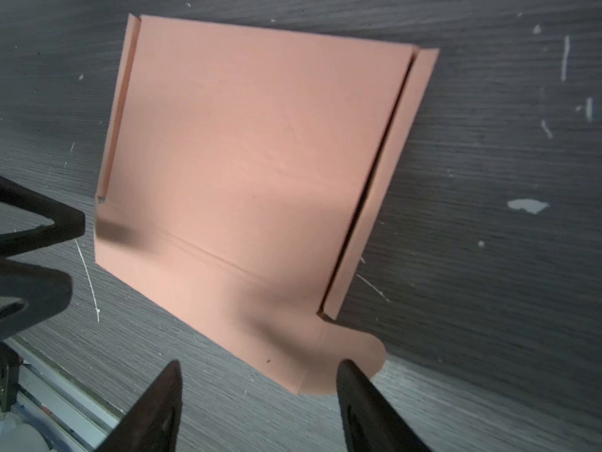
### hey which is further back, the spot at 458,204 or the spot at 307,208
the spot at 458,204

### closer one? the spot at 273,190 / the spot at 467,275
the spot at 273,190

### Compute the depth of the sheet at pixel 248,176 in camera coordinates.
approximately 11.4 cm

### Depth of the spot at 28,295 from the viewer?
approximately 8.3 cm

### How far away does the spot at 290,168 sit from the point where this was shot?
approximately 10.9 cm

